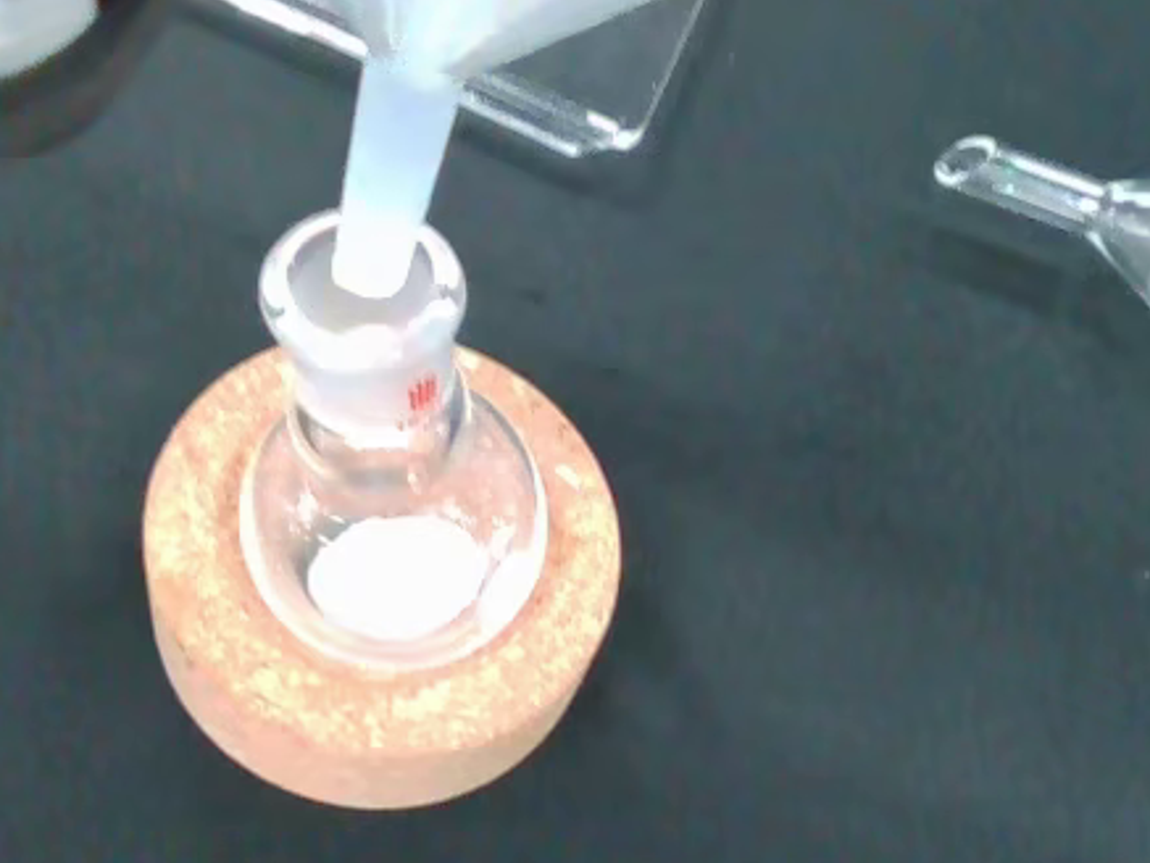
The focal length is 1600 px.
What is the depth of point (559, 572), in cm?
27.1
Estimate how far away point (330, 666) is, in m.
0.26
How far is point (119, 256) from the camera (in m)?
0.31
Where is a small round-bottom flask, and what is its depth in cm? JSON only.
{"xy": [393, 522], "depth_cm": 25.3}
